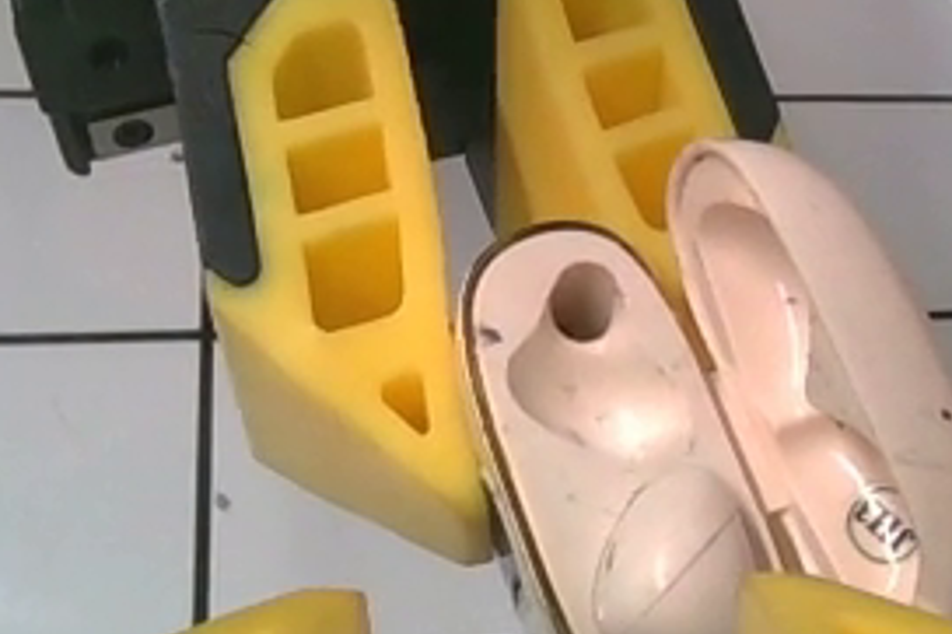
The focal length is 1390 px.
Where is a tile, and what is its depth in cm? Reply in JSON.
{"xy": [5, 513], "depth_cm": 36.0}
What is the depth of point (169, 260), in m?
0.424
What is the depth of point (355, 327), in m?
0.141
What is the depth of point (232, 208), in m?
0.145
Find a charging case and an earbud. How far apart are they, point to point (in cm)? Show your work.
Charging case: at (656, 478), depth ≈ 12.8 cm
Earbud: at (680, 551), depth ≈ 11.8 cm
Difference across the image ≈ 0.4 cm
Depth difference = 12.8 − 11.8 = 1.0 cm
Straight-line distance = √(difference across the image² + depth difference²) = √(0.4² + 1.0²) = 1.1 cm
